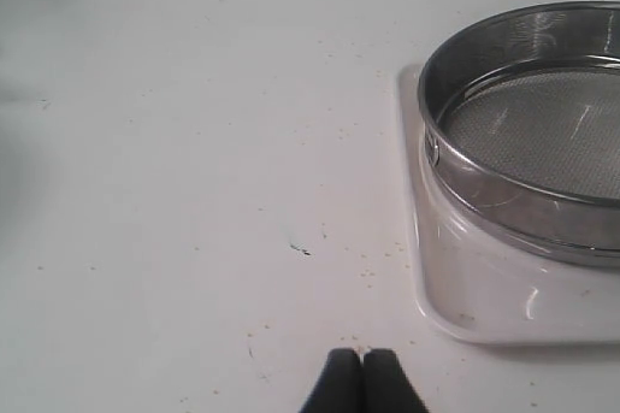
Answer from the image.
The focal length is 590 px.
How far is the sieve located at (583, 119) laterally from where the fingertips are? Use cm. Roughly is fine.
15 centimetres to the right to line up with the sieve located at (583, 119).
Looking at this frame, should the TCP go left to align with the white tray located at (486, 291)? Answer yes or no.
No.
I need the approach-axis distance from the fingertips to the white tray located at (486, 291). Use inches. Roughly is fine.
7 inches from the fingertips.
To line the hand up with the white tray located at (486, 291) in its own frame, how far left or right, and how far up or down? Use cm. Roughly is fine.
The in-plane displacement from the gripper axis to the white tray located at (486, 291) amounts to 7 centimetres to the right and 6 centimetres down.
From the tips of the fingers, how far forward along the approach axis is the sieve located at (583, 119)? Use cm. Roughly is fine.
29 centimetres in the pointing direction.
